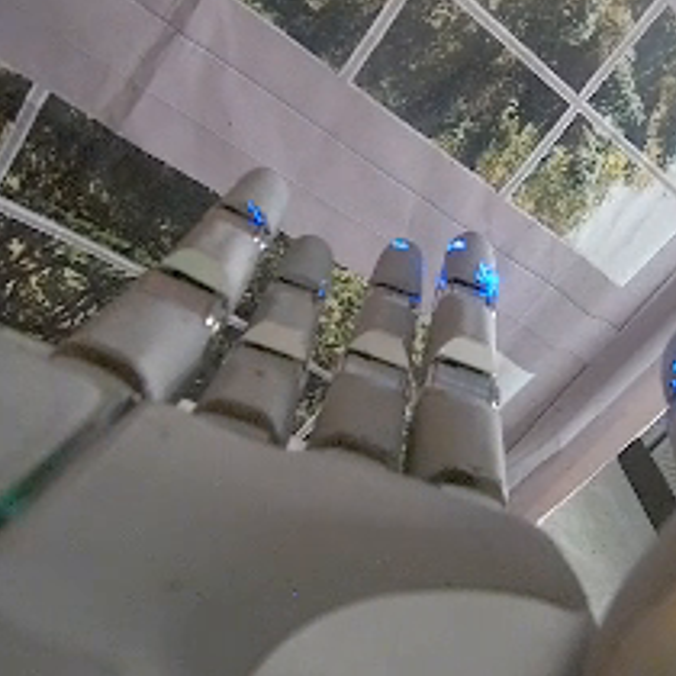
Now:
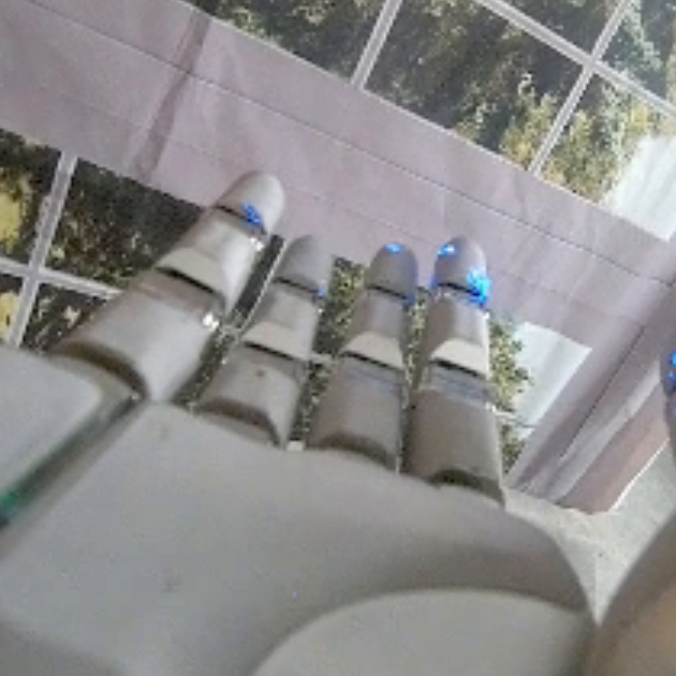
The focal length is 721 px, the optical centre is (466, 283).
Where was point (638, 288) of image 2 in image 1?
[588, 326]
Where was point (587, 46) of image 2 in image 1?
[576, 86]
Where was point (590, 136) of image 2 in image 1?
[565, 173]
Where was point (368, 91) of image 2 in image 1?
[355, 85]
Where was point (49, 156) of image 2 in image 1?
[20, 84]
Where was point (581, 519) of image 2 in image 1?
hidden
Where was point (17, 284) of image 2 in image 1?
out of view
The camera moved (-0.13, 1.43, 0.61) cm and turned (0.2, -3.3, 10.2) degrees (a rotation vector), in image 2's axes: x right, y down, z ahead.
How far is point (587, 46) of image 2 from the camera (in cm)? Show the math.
Match in image 1: (576, 86)
Lens distortion: small, but non-square pixels can throw off triangulation
Estimated depth ≈ 68.0 cm
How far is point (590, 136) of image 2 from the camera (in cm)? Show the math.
Match in image 1: (565, 173)
Lens distortion: small, but non-square pixels can throw off triangulation
Estimated depth ≈ 72.6 cm
